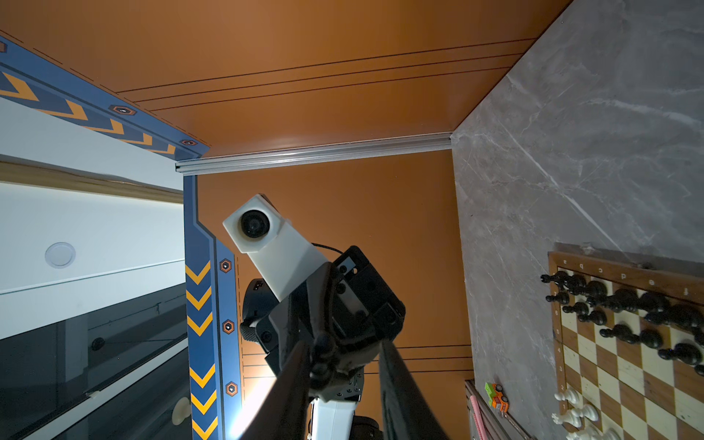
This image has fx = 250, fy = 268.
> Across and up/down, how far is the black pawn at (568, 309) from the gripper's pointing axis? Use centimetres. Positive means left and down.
-28.9, 15.5
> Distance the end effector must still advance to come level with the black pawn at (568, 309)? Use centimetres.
16.3
